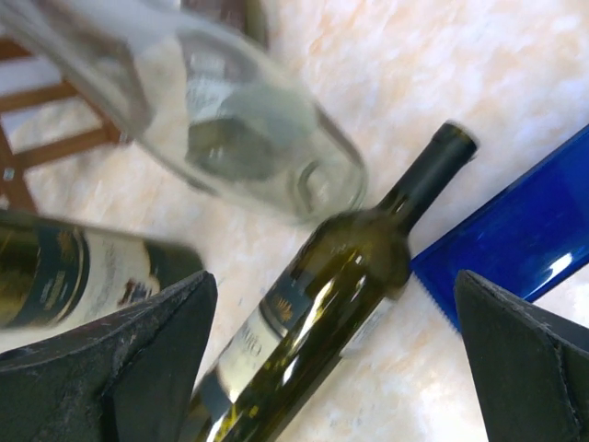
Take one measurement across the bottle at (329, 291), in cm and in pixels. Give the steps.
True size ≈ 6.8 cm
Edge pixels: (291, 262), (374, 326)
Size in pixels = sqrt((374 - 291)^2 + (326 - 262)^2) = 105 px
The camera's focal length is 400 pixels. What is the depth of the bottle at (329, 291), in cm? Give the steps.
Depth = focal length * true size / size in pixels = 400 * 6.8 / 105 = 25.9 cm
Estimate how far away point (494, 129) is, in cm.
29.8
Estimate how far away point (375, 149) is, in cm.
33.0
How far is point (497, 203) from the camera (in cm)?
23.1
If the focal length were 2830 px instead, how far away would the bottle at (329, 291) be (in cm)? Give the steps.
Depth = focal length * true size / size in pixels = 2830 * 6.8 / 105 = 183.3 cm
